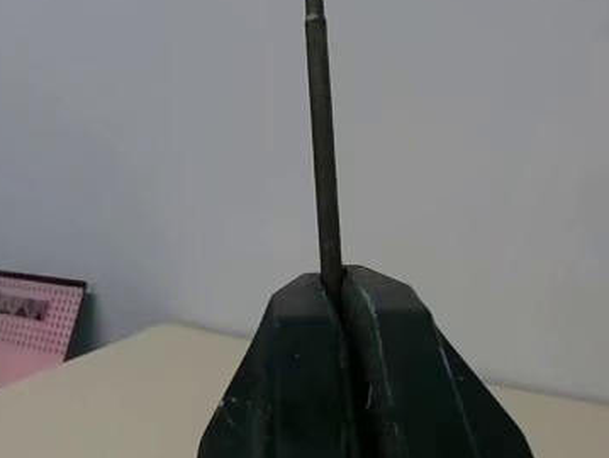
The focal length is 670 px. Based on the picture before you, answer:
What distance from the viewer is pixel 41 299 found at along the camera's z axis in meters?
1.067

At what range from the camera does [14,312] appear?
108.6cm

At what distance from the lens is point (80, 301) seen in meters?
1.034

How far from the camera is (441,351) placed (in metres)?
0.073

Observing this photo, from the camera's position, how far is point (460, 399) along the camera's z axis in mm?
68

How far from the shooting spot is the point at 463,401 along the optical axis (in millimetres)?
68

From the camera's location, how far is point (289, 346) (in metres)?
0.071

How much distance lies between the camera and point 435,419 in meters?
0.065

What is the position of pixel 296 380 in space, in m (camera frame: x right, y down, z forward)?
(-0.001, 0.015, 0.067)

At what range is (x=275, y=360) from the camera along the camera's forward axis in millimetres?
69
